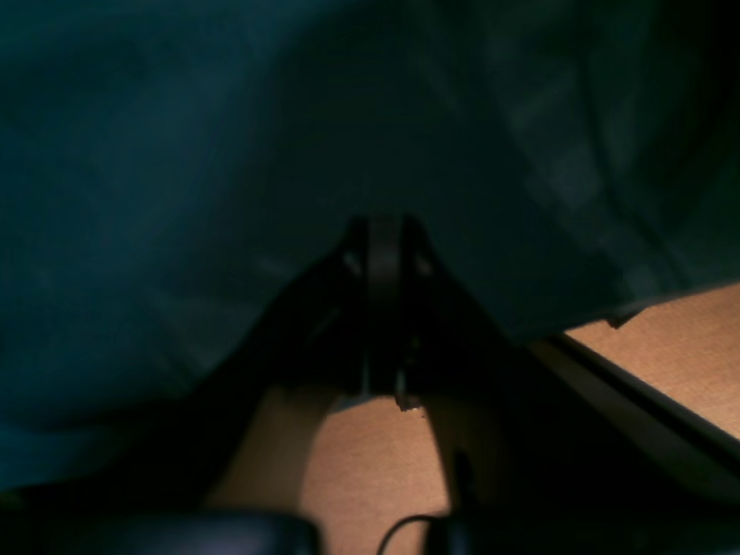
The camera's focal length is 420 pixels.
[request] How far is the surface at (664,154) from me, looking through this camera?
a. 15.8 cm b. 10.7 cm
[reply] a
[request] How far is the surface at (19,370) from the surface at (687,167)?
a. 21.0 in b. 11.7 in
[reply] b
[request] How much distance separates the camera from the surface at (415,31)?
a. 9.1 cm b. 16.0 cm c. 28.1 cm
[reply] b
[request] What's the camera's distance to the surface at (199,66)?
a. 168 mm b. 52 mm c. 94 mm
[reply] a
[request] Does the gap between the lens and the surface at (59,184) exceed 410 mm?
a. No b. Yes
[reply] a
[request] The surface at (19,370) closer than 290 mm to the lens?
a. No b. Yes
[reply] b
